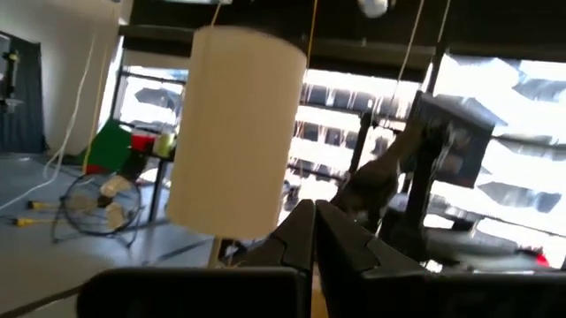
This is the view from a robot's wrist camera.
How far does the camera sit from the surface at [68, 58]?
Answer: Roughly 162.3 in from the viewpoint.
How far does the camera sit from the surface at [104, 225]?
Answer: Roughly 99.2 in from the viewpoint.
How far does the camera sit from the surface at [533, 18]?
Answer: Roughly 114.6 in from the viewpoint.
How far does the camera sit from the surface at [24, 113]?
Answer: Roughly 155.2 in from the viewpoint.
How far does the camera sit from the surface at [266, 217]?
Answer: Roughly 15.0 in from the viewpoint.
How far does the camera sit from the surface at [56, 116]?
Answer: Roughly 166.1 in from the viewpoint.
